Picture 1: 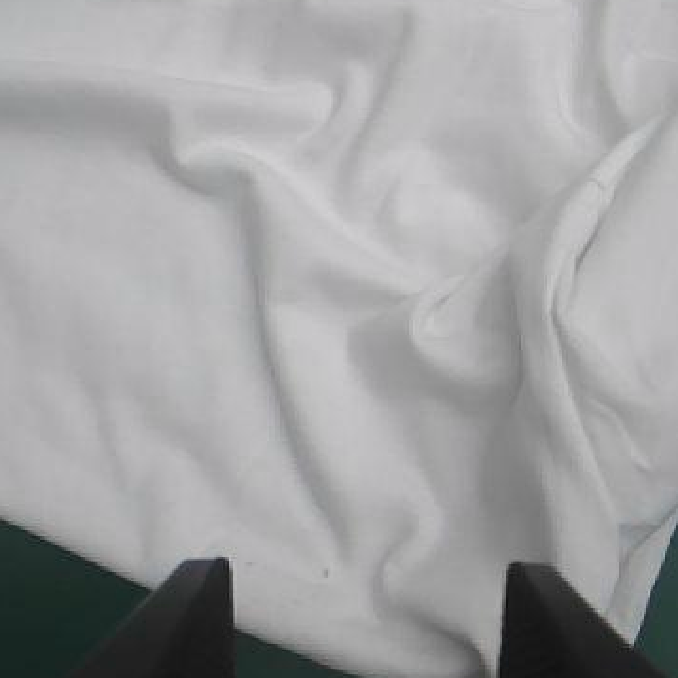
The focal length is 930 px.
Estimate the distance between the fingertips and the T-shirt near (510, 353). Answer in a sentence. The T-shirt near (510, 353) is 7.1 inches away.
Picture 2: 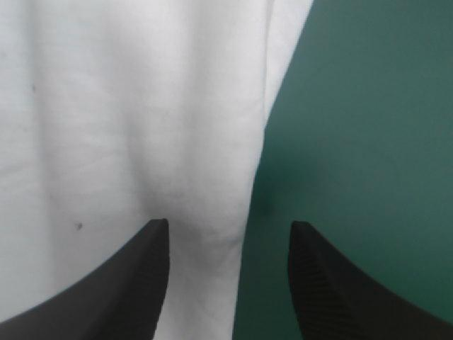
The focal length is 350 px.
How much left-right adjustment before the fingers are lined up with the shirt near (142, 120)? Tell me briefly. 1.2 inches to the left, roughly.
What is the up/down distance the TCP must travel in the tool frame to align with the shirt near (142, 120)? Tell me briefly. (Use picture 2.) About 1.6 inches up.
